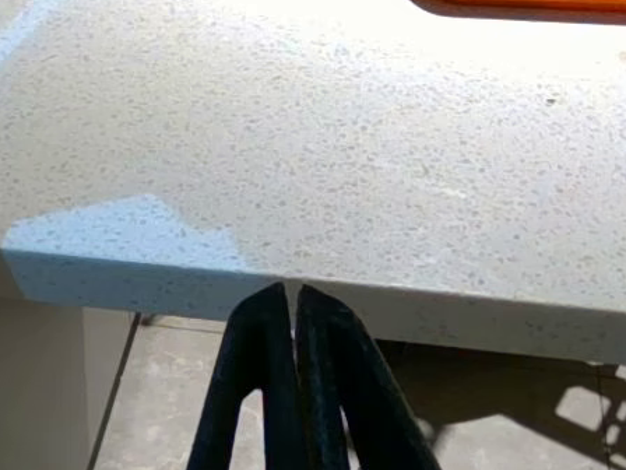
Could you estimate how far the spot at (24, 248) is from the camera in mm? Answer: 422 millimetres
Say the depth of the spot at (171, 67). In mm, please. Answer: 536 millimetres
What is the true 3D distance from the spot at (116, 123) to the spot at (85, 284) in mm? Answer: 108 millimetres
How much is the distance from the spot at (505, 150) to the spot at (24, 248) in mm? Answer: 245 millimetres
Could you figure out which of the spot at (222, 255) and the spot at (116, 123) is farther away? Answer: the spot at (116, 123)
